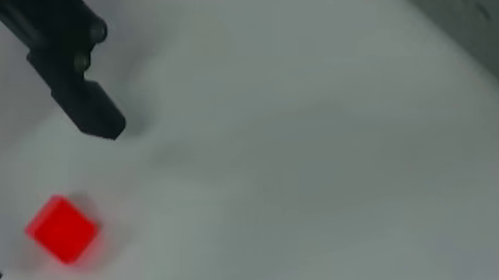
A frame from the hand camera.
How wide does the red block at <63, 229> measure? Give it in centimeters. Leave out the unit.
1.9
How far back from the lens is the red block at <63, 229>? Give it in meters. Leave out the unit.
0.313
